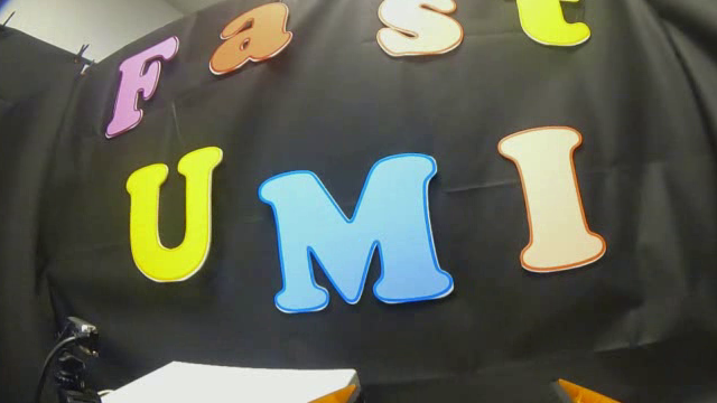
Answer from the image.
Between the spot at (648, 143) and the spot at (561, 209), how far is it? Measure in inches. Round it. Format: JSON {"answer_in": 10}
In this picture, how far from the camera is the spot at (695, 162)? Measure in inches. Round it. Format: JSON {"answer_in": 18}
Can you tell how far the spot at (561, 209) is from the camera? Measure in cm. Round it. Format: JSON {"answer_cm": 58}
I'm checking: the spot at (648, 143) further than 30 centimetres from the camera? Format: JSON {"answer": true}
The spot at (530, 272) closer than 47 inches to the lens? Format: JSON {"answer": true}
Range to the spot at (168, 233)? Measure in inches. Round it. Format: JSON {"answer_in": 29}
